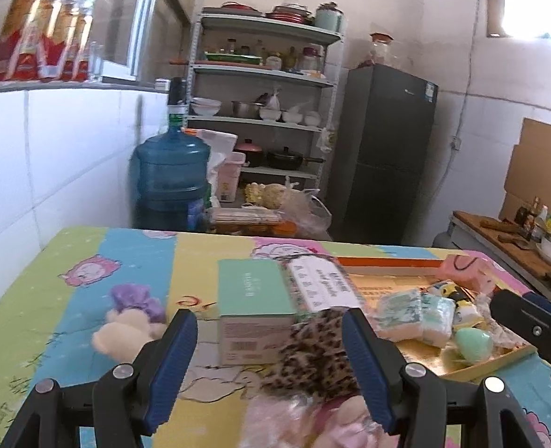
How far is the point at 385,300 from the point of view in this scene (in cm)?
33.1

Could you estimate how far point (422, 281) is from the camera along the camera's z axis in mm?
428

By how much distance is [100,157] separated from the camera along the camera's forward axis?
0.611 m

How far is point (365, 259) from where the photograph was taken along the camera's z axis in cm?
41.5

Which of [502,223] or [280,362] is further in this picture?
[502,223]

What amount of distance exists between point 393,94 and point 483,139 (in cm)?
69.9

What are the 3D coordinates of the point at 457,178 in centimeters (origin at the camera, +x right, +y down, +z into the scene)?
(132.2, -34.6, 177.1)

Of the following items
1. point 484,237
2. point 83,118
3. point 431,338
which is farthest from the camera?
point 484,237

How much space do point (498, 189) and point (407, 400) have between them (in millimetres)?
1939

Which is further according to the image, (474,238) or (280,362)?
(474,238)

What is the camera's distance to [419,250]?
0.561 m

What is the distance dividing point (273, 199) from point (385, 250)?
2.623ft

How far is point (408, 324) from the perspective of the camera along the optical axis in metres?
0.271

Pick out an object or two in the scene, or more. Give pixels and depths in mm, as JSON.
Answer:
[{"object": "table", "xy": [40, 310], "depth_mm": 247}, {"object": "leopard-print cloth", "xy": [312, 357], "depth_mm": 205}, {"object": "green box", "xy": [256, 310], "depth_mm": 229}]

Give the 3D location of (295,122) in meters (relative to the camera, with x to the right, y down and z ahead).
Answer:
(0.141, -0.708, 1.923)

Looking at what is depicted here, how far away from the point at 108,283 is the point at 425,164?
238.5cm

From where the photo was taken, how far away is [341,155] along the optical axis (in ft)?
6.957

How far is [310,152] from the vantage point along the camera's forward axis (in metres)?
2.231
